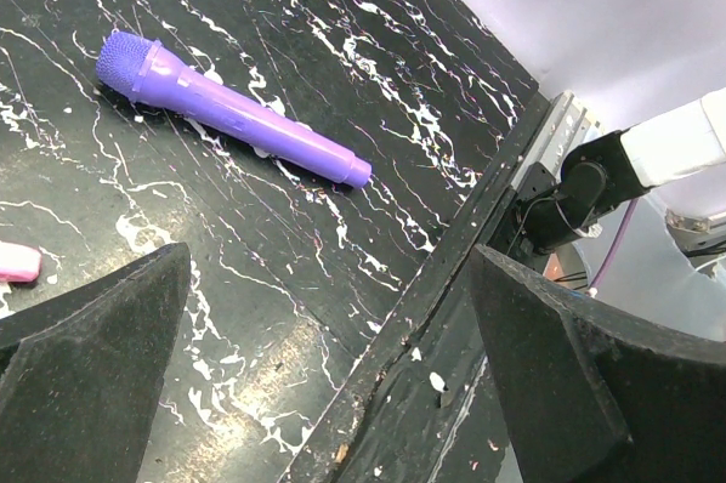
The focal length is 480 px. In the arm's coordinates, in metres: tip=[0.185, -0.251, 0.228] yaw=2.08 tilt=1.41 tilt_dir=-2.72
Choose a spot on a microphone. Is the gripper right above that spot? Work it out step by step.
Microphone: pixel (134, 66)
Where the gripper would land: (175, 365)
Offset right in the image ≈ -0.073 m
Offset up in the image ≈ 0.189 m
Image right, in the arm's axes = (cos(yaw), sin(yaw)) = (cos(2.08), sin(2.08)) = (-0.487, 0.873)
Image up, in the arm's axes = (-sin(yaw), cos(yaw)) = (-0.873, -0.487)
Move = offset right · image right + offset up · image up = -0.073 · (-0.487, 0.873) + 0.189 · (-0.873, -0.487) = (-0.129, -0.156) m
New position = tip + move = (0.185, -0.251) + (-0.129, -0.156) = (0.056, -0.407) m
Distance to move = √((-0.129)² + (-0.156)²) = 0.202 m
Lined up (within 0.02 m)? 0.202 ≥ 0.02, so no
